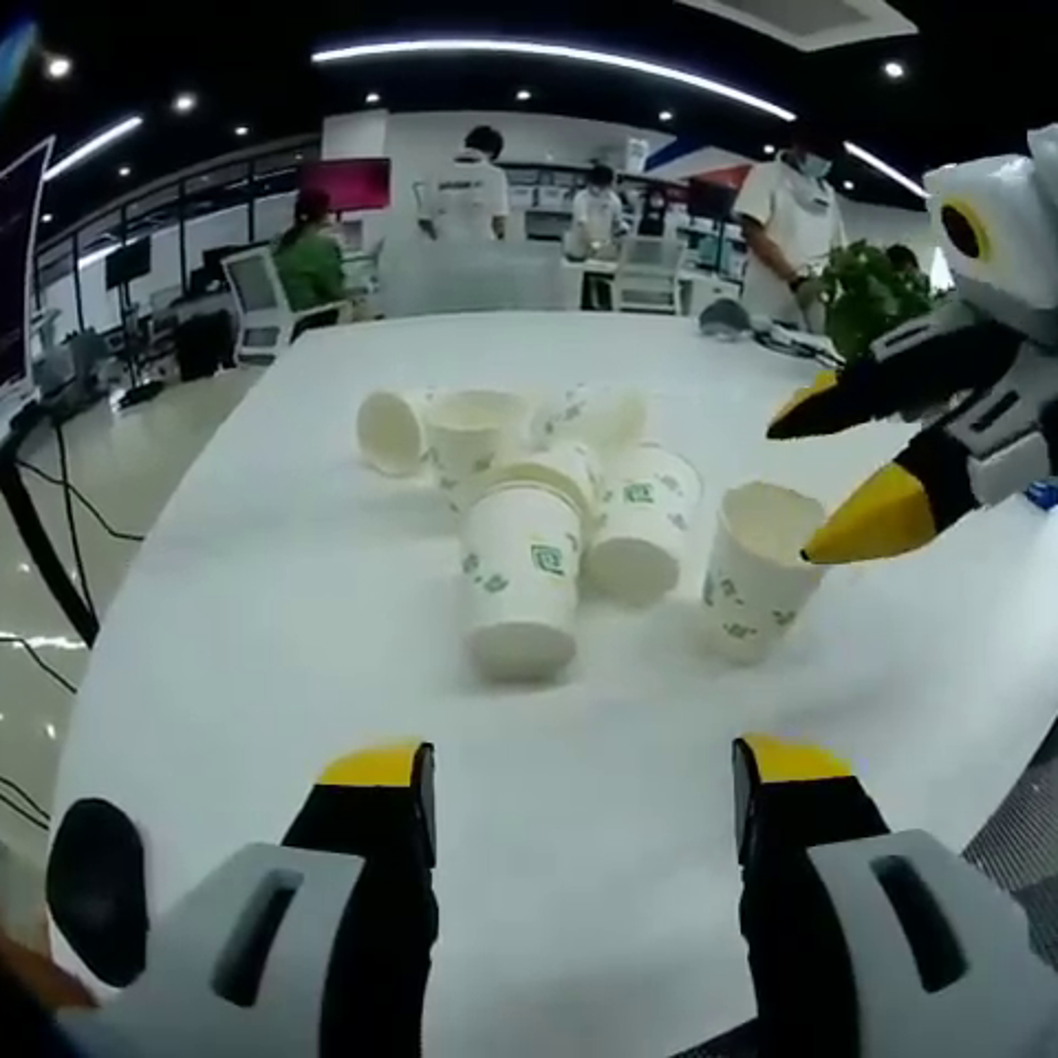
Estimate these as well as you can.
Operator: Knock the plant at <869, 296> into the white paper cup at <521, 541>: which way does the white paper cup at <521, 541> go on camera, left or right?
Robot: left
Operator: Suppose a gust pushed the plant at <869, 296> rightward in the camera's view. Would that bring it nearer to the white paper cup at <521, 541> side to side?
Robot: no
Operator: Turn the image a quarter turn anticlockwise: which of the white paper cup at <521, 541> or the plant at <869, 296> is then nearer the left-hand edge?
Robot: the plant
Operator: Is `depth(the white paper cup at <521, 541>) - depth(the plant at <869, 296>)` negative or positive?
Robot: negative
